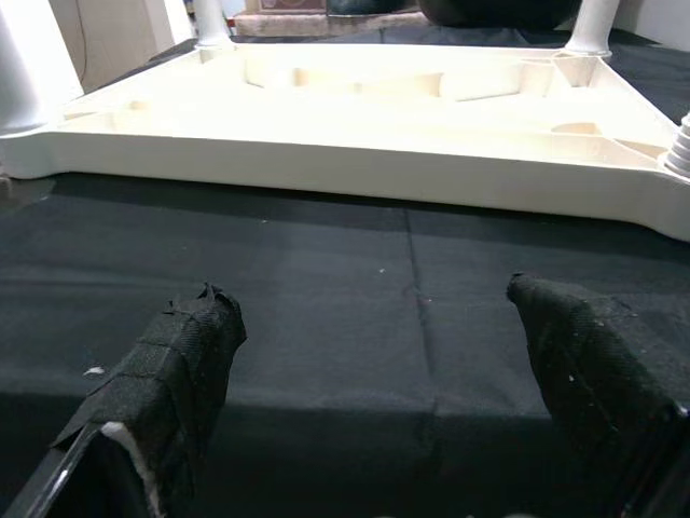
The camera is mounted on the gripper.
How far is the surface at [295, 426] from me, looking through this camera? Answer: ~15.8 cm
Quick one: depth of the surface at [252, 180]? Answer: ~28.9 cm
How far does the camera sit from the surface at [95, 355]? Answer: ~17.9 cm
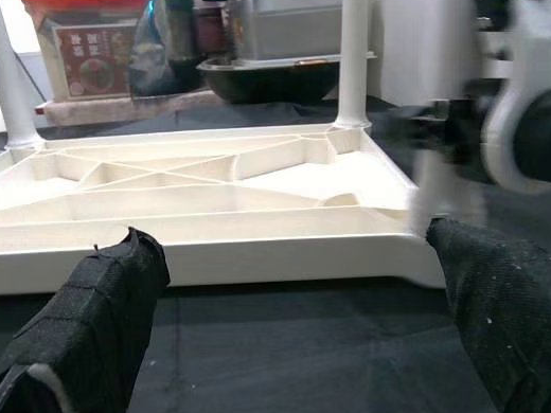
How far is the surface at [176, 22] from me, looking through this camera? Answer: ~112.2 cm
Quick one: depth of the surface at [477, 3]? Answer: ~21.3 cm
How far does the camera sit from the surface at [383, 304]? Answer: ~25.7 cm
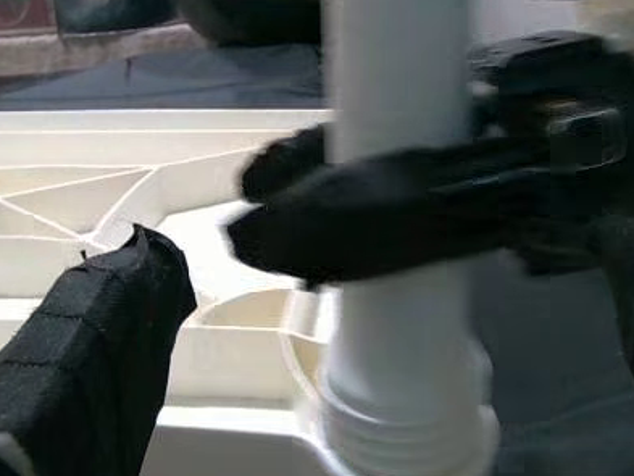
How far is the surface at [63, 386] from me, looking through this camera? Answer: ~6.7 cm
Quick one: depth of the surface at [491, 91]? Answer: ~14.5 cm
How far does the camera sit from the surface at [302, 415]? Answer: ~19.4 cm
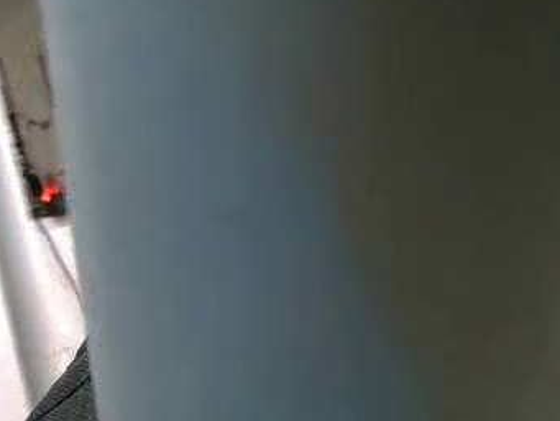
How far is the surface at [204, 189] from me, looking through this camera? Answer: ~4.8 cm
Quick one: depth of the surface at [437, 242]? Answer: ~4.6 cm
How far does the camera sit from the surface at [286, 147]? Answer: ~4.5 cm
